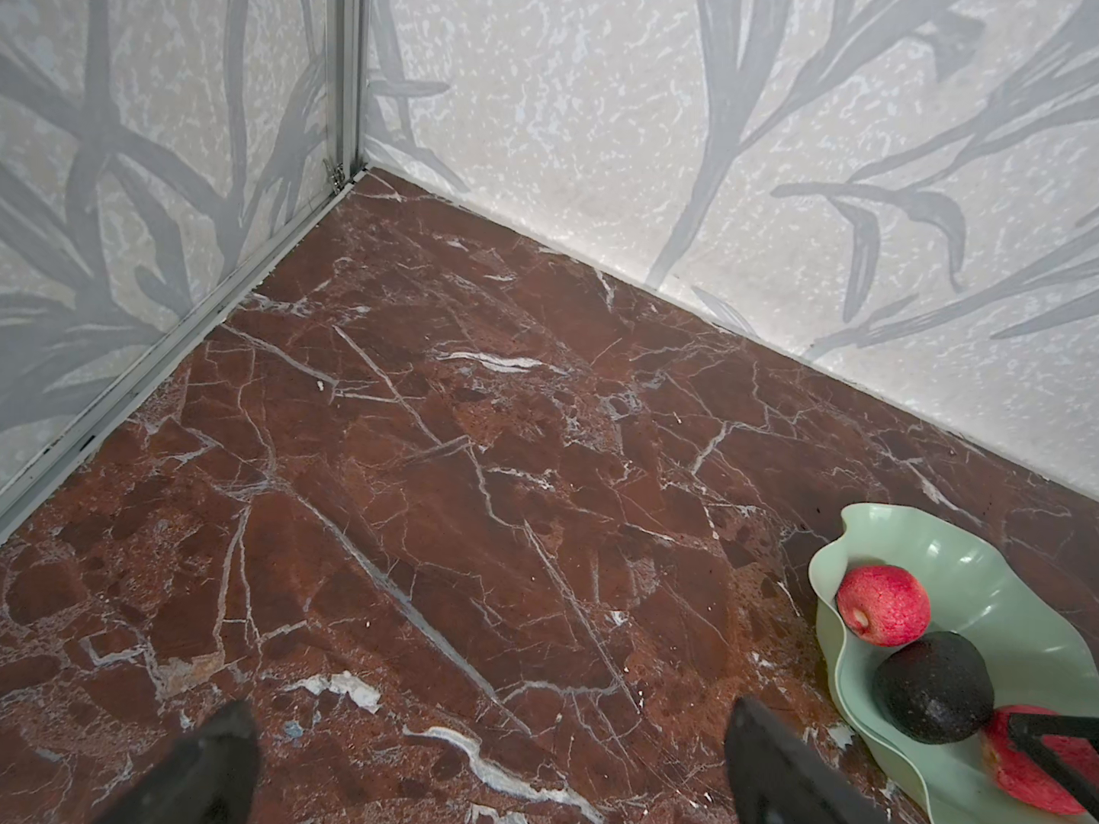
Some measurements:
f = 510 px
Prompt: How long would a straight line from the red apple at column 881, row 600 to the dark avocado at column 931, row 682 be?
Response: ~5.3 centimeters.

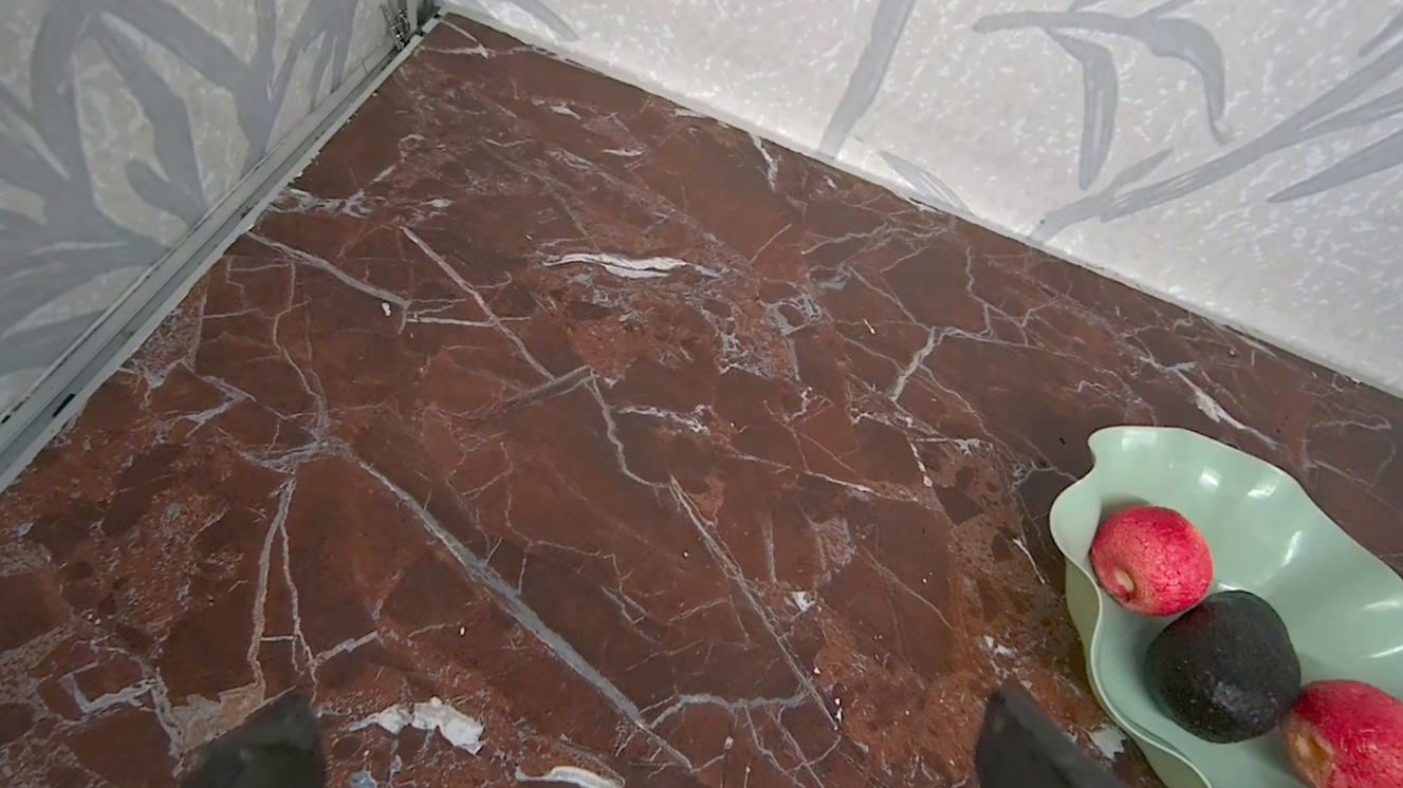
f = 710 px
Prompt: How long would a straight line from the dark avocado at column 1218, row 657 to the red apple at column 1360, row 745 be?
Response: ~6.3 centimeters.

